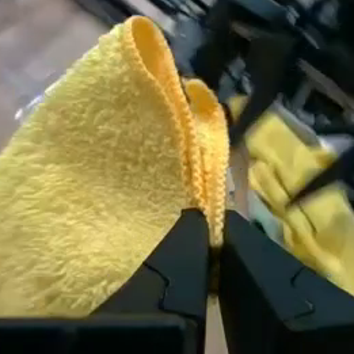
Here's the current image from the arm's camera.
- What's nearer the camera in this picture, pixel (x=277, y=143) or the towel seen at (x=67, y=220)? Answer in a sentence.
- Comparing pixel (x=277, y=143) and the towel seen at (x=67, y=220), the smaller distance from the camera belongs to the towel seen at (x=67, y=220).
- depth of pixel (x=52, y=274)
Report lengths in cm. Answer in a sentence.
- Pixel (x=52, y=274) appears at a camera distance of 14.3cm.
- depth of pixel (x=350, y=216)
Report lengths in cm. Answer in a sentence.
- From the viewpoint of this photo, pixel (x=350, y=216) is 55.9cm away.
- camera to pixel (x=347, y=217) distance pls
Report lengths in cm. Answer in a sentence.
- Pixel (x=347, y=217) lies at roughly 55.4cm from the camera.
- Work out how far pixel (x=89, y=136) is from the camera's viewpoint. Report lengths in cm. Answer in a sentence.
- The camera's distance to pixel (x=89, y=136) comes out to 15.1cm.
- Is it the case that pixel (x=231, y=84) lies farther from the camera than pixel (x=130, y=219)? Reply YES or NO.
- YES
